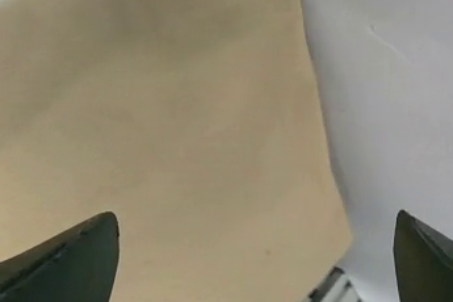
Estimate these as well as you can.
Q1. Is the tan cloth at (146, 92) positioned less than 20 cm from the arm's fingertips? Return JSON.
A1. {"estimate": true}

